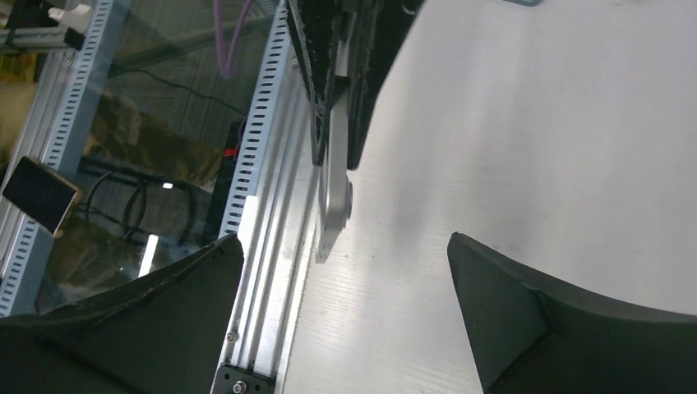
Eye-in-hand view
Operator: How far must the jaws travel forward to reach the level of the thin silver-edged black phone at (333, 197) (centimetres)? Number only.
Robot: 0.6
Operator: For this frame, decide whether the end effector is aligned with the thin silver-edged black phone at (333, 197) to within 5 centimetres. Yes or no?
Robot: Yes.
